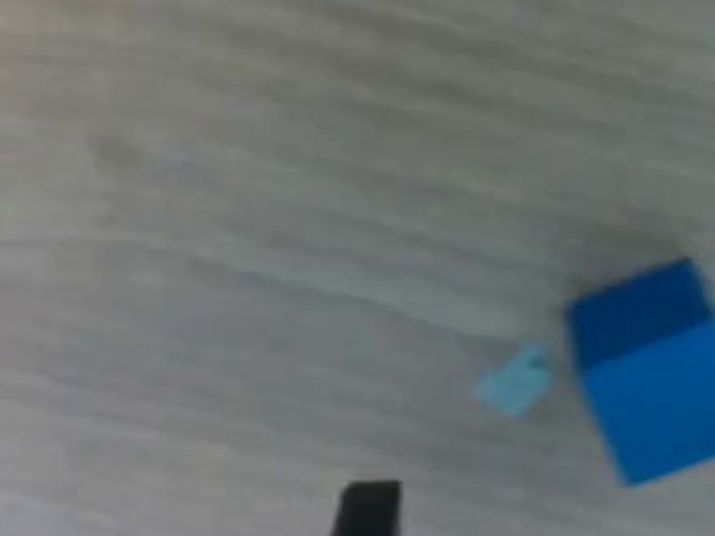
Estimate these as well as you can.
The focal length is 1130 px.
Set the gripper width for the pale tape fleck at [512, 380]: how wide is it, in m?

0.010 metres

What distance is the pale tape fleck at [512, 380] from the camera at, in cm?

22.0 centimetres

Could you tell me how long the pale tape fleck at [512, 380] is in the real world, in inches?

0.6 inches

